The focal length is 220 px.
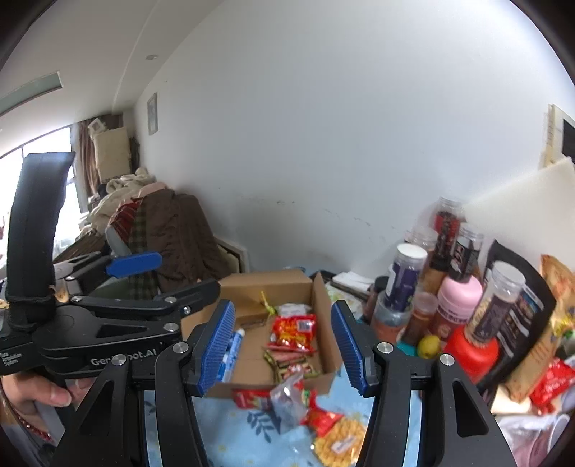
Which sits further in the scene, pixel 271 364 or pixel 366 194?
pixel 366 194

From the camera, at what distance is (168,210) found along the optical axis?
2.671ft

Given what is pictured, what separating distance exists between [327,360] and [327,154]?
1.698ft

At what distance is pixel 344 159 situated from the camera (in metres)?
0.549

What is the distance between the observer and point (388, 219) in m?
0.519

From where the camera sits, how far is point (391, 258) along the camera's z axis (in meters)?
0.546

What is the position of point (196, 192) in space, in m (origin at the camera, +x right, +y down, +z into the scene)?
(-0.526, -0.315, 1.238)

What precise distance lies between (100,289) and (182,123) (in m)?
1.066

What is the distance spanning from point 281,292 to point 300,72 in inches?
24.99

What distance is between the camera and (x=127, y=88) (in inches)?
55.56

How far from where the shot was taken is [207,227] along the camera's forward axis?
0.952 metres

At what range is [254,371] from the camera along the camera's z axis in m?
0.367

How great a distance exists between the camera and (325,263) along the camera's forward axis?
0.721 metres

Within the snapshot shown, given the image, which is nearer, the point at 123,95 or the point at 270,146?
the point at 270,146

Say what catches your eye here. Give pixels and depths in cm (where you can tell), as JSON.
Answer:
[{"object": "silver-blue bag", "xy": [287, 399], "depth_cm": 23.8}, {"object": "open cardboard box", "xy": [325, 305], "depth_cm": 38.5}, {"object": "yellow snack bag", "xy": [340, 444]}, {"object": "red snack packet", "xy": [293, 330], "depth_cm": 42.2}]

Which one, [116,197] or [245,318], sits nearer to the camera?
[245,318]

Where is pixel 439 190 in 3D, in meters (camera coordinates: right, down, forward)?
(0.351, -0.123, 0.398)

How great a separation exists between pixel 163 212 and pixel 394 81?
2.939ft
